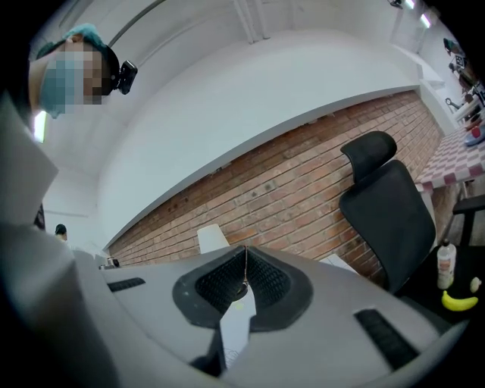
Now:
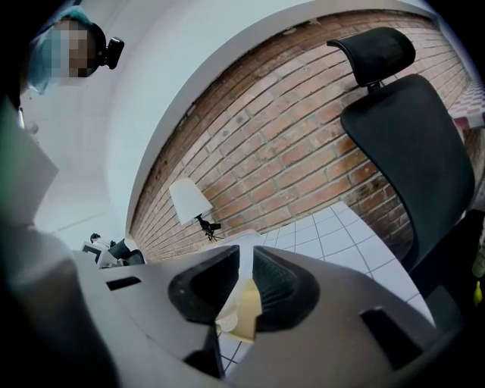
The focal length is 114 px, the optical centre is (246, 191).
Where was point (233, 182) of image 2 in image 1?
[254, 233]
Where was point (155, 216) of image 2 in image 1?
[154, 244]
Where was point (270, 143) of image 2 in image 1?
[288, 209]
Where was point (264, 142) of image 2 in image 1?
[284, 208]
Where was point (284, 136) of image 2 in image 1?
[299, 206]
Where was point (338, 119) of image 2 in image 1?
[336, 198]
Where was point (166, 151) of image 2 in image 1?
[189, 191]
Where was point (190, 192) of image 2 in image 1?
[219, 238]
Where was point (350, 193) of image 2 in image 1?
[340, 248]
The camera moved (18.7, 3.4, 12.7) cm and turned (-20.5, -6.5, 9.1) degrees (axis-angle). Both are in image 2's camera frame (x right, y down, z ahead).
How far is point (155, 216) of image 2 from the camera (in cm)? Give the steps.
Same point in image 1: (154, 244)
Lens distortion: too large to triangulate
Depth by eye: about 89.1 cm
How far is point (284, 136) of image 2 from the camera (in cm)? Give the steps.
Same point in image 1: (299, 206)
Lens distortion: too large to triangulate
Depth by eye: about 37.4 cm
